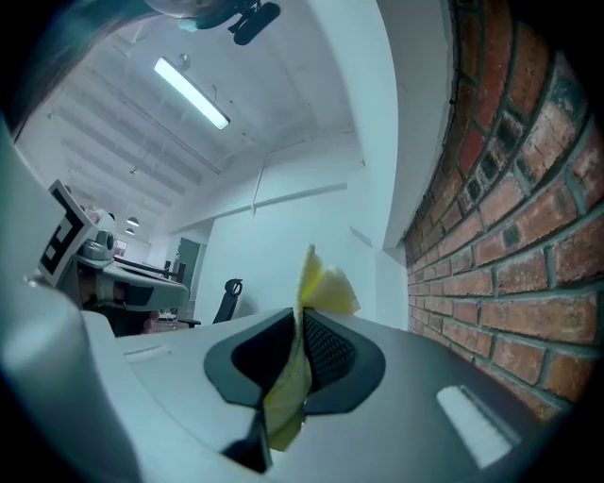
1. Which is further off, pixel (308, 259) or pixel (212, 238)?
pixel (212, 238)
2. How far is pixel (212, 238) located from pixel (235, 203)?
0.69 m
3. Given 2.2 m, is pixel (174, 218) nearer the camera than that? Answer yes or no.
no
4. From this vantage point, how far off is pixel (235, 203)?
2.06 m
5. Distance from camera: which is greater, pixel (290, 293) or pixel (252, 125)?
pixel (252, 125)
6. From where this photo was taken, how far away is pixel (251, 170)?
2.25 m
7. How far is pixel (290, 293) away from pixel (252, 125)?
2.46 m
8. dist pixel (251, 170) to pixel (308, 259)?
2.59 m
